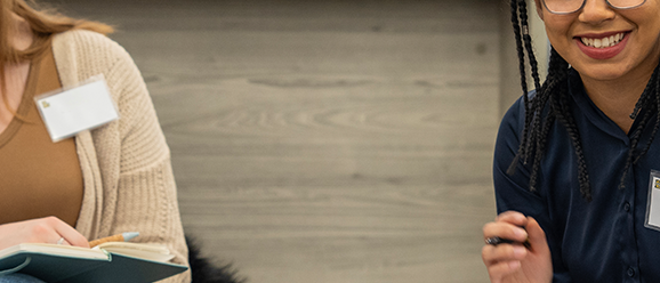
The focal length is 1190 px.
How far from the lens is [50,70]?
6.66 ft

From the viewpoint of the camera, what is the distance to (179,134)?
2486 mm

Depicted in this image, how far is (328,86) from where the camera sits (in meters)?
2.50

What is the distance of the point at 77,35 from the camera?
6.76 ft

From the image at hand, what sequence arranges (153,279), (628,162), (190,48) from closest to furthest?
(628,162), (153,279), (190,48)

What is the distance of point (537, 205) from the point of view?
157cm

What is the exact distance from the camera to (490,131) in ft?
8.30

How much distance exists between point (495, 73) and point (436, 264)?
0.42 m

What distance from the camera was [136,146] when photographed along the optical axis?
1.99 meters

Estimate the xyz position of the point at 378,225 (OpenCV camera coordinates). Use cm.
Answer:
(10, 18, 252)

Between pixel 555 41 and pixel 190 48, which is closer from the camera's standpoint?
pixel 555 41

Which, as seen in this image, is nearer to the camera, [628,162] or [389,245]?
[628,162]

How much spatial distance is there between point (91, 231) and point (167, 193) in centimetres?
13

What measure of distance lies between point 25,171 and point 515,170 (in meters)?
0.81

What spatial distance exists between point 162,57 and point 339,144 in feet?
1.30

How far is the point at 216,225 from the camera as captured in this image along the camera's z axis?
98.4 inches

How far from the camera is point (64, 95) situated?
78.5 inches

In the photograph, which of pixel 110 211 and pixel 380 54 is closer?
pixel 110 211

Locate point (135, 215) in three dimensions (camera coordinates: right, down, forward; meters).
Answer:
(-0.31, 0.12, 1.95)

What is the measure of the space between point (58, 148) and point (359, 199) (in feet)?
2.44

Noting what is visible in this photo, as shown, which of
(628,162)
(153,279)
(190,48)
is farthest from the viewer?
(190,48)

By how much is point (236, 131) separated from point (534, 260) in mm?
1089

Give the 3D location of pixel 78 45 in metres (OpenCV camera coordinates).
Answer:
(-0.41, -0.16, 2.05)
